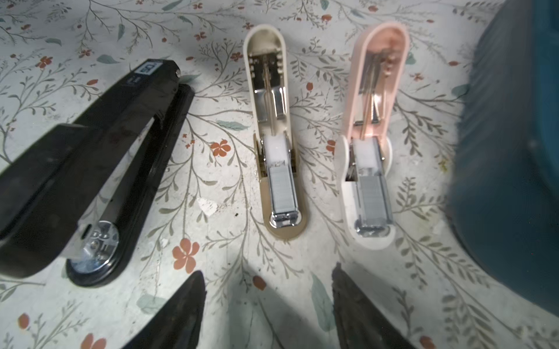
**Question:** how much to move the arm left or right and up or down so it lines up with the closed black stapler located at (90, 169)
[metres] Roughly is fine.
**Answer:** Adjust 0.09 metres left and 0.04 metres up.

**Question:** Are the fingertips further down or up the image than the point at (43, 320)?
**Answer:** The fingertips are further up in the image.

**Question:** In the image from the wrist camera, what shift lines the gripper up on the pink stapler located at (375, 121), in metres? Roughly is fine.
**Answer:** Move 0.07 metres right and 0.06 metres up to align with the pink stapler located at (375, 121).

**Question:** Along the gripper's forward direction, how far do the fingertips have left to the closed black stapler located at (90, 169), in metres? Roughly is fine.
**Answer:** Looks like 0.03 metres.

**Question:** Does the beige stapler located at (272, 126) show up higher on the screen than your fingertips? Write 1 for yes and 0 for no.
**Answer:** 1.

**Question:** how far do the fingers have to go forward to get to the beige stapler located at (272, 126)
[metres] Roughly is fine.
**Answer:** Looks like 0.06 metres.

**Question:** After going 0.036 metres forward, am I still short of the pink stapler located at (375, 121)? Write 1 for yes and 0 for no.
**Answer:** 1

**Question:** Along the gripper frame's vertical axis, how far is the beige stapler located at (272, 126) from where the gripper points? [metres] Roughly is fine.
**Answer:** The gripper's vertical error to the beige stapler located at (272, 126), expressed in its own frame, is 0.05 metres up.

